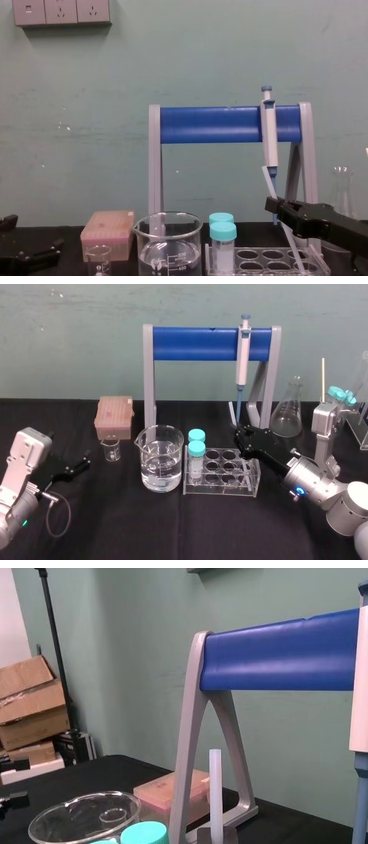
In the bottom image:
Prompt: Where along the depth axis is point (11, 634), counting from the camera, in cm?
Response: 249 cm

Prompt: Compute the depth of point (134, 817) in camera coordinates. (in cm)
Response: 25 cm

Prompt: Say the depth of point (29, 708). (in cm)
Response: 172 cm

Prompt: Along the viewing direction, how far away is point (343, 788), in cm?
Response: 66 cm

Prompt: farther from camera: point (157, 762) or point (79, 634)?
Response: point (79, 634)

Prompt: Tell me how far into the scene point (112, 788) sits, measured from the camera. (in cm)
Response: 62 cm

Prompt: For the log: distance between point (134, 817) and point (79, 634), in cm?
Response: 157 cm

